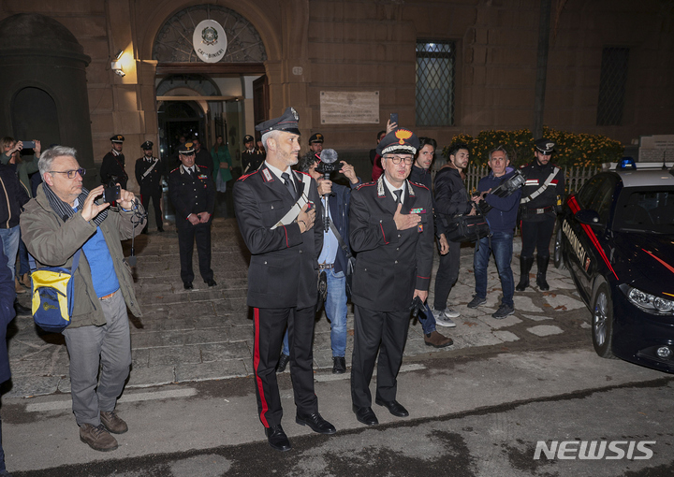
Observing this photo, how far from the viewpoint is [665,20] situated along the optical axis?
1775cm

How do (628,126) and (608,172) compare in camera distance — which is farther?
(628,126)

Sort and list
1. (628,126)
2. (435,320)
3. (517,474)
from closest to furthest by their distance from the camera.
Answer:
(517,474), (435,320), (628,126)

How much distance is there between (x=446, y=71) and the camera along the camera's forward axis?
16797 millimetres

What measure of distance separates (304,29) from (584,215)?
11.0 meters

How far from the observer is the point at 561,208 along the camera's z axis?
7.73 metres

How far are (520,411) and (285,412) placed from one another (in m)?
2.08

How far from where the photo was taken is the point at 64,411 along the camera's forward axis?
184 inches

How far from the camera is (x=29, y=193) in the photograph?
24.7 feet

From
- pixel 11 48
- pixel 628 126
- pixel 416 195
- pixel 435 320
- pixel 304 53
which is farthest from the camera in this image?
pixel 628 126

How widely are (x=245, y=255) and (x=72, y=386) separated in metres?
6.06

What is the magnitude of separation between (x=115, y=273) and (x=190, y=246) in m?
4.01

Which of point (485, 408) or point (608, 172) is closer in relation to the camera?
point (485, 408)

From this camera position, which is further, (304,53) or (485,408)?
(304,53)

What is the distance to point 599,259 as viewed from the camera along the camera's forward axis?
19.7 ft

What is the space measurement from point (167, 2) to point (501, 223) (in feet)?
38.1

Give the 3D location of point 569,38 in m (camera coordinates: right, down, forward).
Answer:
(7.59, -6.52, 17.09)

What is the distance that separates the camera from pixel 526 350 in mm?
6062

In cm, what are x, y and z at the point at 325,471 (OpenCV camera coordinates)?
(-8, 168, 378)

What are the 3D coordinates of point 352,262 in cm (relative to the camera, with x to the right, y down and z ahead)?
(14, 21, 458)

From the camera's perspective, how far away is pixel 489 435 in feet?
13.9

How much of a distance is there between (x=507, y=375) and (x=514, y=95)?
13.7m

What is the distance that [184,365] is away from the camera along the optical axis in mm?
5566
